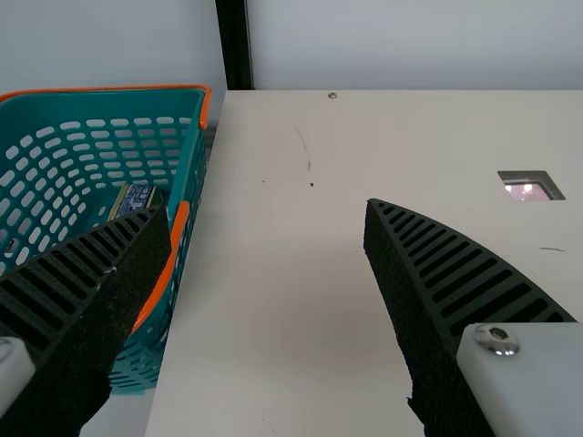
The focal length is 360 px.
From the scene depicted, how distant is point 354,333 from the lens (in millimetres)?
302

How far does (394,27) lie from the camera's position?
540 mm

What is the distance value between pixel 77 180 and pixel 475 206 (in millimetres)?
531

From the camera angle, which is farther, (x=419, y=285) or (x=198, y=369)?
(x=198, y=369)

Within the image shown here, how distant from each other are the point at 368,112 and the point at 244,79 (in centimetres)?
19.9

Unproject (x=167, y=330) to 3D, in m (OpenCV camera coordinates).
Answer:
(-0.107, 0.101, 0.304)

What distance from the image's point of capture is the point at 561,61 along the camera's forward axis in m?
0.570

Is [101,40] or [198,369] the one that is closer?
[198,369]

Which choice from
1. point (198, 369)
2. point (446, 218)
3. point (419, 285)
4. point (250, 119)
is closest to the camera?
point (419, 285)

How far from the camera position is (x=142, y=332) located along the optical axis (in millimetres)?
259

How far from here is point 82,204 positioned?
20.34 inches

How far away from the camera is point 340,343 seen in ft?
0.972

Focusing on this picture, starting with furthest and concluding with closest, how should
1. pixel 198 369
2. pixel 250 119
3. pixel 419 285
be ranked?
pixel 250 119
pixel 198 369
pixel 419 285

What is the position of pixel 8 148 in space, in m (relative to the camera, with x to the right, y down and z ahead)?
(-0.328, -0.074, 0.407)

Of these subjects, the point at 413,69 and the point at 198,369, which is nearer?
the point at 198,369

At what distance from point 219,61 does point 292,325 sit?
0.440 metres

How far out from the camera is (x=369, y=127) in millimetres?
500

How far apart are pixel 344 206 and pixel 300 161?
9.1 cm

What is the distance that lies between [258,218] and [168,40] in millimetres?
342

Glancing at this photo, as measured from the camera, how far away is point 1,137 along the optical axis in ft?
1.314

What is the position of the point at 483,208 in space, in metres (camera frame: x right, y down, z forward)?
(0.218, -0.005, 0.402)

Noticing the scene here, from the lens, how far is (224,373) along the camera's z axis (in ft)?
0.920

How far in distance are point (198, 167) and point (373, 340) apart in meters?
0.251
